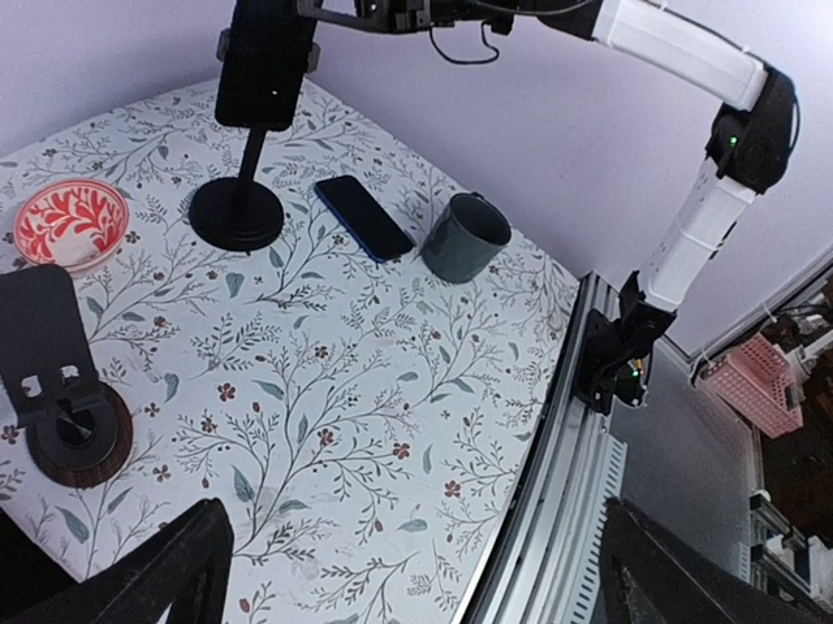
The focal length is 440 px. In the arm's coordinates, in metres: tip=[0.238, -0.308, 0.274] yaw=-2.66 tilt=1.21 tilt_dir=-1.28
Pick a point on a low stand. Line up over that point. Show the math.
Low stand: pixel (236, 213)
Spot straight below the gripper: (255, 584)
Error right in the image ≈ -0.101 m
Error up in the image ≈ 0.362 m
Image right, in the arm's axes = (cos(yaw), sin(yaw)) = (cos(-2.66), sin(-2.66)) = (-0.886, -0.463)
Image up, in the arm's axes = (-sin(yaw), cos(yaw)) = (0.463, -0.886)
Move = error right · image right + error up · image up = -0.101 · (-0.886, -0.463) + 0.362 · (0.463, -0.886) = (0.257, -0.274) m
New position = tip + move = (0.238, -0.308) + (0.257, -0.274) = (0.495, -0.582) m
Distance to move = √(0.257² + (-0.274)²) = 0.376 m
Lined up already (within 0.02 m)? 0.376 ≥ 0.02, so no
